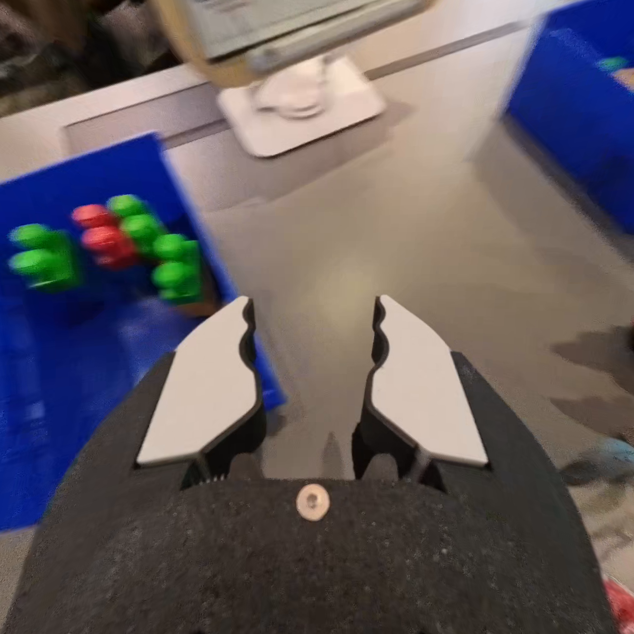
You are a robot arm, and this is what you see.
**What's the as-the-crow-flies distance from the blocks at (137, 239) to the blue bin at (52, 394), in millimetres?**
167

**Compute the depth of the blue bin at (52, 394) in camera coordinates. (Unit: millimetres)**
252

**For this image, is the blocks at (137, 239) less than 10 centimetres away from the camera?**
no

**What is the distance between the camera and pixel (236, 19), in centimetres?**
25

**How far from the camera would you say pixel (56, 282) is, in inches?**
10

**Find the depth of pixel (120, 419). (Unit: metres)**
0.07

